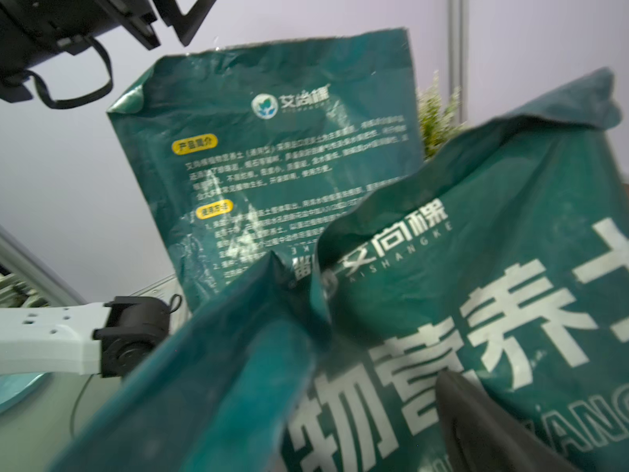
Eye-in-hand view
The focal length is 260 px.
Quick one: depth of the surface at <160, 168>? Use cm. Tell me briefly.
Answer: The camera is 18.1 cm from the surface at <160, 168>.
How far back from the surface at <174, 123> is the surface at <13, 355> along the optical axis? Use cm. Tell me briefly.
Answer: 7.9 cm, approximately.
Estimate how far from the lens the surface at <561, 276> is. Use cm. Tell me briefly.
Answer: I'd estimate 9.4 cm.
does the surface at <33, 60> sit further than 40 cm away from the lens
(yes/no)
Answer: no
